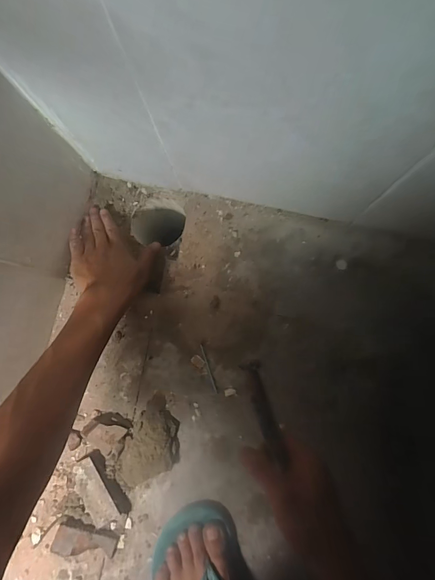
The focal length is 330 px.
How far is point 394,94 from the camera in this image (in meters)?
0.223

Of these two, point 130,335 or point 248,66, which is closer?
point 248,66

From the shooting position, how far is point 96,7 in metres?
0.219

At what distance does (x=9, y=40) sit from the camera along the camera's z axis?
273 millimetres

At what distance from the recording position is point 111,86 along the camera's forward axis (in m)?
0.299

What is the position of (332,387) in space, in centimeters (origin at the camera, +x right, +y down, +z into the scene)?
(16.5, 14.1, 46.9)

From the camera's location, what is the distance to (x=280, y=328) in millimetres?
468

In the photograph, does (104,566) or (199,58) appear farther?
(104,566)

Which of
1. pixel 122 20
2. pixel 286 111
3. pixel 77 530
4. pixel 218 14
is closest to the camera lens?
pixel 218 14

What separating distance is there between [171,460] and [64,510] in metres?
0.166

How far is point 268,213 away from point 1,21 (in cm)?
34.2

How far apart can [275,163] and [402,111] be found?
5.65 inches

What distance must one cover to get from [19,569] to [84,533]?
0.360 feet

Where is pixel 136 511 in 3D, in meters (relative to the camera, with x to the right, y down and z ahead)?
(-0.112, 0.306, 0.453)

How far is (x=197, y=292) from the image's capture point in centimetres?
48.1

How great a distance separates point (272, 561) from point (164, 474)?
18.3 cm

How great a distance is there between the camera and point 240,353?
18.43 inches

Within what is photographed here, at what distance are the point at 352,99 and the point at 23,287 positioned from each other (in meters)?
0.400

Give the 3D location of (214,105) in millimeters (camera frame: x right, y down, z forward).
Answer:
(-2, -155, 282)

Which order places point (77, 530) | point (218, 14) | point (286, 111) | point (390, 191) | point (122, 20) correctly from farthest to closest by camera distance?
point (77, 530)
point (390, 191)
point (286, 111)
point (122, 20)
point (218, 14)

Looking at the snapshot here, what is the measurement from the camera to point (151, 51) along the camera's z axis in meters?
0.238

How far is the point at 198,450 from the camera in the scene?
457 millimetres

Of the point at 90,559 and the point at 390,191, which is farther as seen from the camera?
the point at 90,559
